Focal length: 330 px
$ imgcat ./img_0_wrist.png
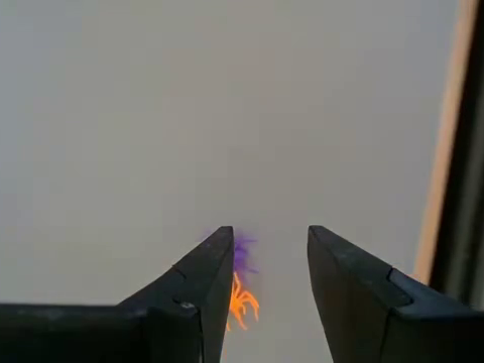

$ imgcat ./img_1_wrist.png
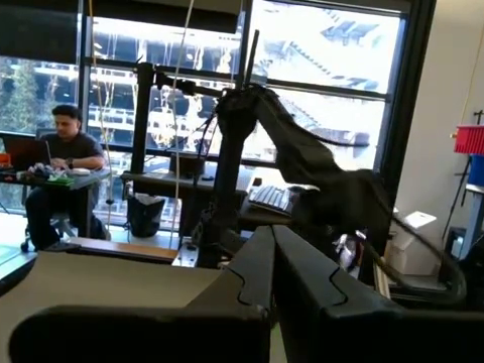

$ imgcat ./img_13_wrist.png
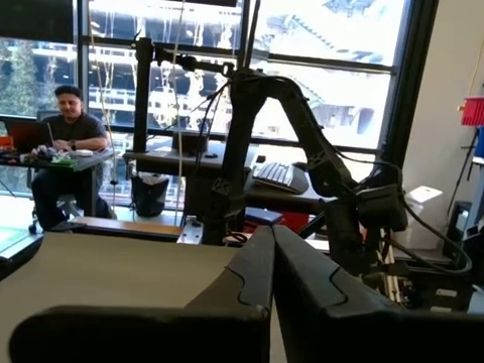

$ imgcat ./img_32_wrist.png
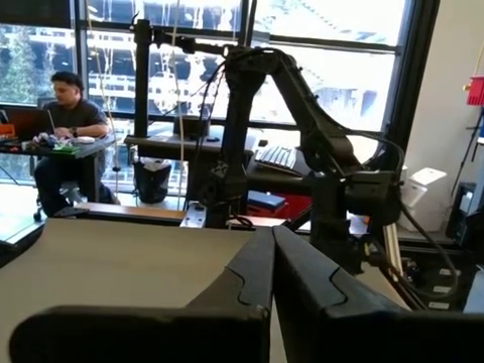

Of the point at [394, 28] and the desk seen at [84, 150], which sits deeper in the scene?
the point at [394, 28]
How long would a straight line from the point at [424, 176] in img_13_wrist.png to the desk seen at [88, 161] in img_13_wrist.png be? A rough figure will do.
3020 millimetres
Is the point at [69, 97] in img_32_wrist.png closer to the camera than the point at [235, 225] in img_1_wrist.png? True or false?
false
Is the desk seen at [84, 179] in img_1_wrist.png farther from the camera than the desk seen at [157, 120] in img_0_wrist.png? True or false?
true
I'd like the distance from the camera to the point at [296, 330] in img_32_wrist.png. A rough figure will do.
74 millimetres
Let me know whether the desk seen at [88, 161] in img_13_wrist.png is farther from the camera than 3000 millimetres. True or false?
false
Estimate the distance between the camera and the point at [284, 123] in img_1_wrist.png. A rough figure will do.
515 millimetres
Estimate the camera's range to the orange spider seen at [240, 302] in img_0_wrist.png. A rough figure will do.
186 millimetres
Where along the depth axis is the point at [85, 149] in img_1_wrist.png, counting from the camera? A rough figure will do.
2394 millimetres
